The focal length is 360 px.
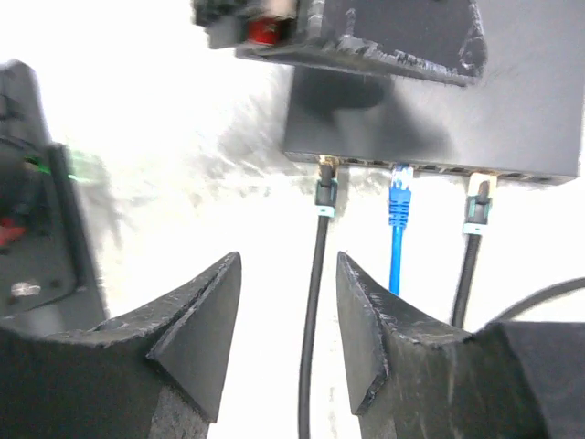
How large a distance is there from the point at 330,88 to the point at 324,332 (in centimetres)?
14.9

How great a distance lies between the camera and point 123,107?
0.911 ft

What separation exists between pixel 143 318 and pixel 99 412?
0.094 ft

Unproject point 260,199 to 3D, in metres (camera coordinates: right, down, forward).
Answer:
(-0.027, -0.012, 0.244)

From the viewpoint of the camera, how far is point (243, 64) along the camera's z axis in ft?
0.840

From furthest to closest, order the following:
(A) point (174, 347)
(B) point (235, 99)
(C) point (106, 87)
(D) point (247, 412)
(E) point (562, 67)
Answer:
(C) point (106, 87)
(B) point (235, 99)
(D) point (247, 412)
(E) point (562, 67)
(A) point (174, 347)

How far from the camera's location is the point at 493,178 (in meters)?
0.199

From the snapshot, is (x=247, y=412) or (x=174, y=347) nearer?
(x=174, y=347)

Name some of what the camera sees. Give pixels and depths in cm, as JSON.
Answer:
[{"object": "switch", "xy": [512, 110], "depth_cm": 18.9}, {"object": "blue plug", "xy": [398, 197], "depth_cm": 20.7}]

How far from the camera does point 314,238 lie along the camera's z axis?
232mm

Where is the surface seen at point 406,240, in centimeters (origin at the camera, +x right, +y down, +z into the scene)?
(6.5, 1.4, 21.9)

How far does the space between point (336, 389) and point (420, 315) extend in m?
0.160

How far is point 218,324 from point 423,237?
5.85 inches

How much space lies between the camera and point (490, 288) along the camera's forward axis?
0.206 m

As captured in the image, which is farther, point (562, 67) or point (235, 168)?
point (235, 168)

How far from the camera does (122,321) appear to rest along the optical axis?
7.9 centimetres

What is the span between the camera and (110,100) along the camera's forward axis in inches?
11.08

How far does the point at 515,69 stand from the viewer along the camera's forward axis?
191mm
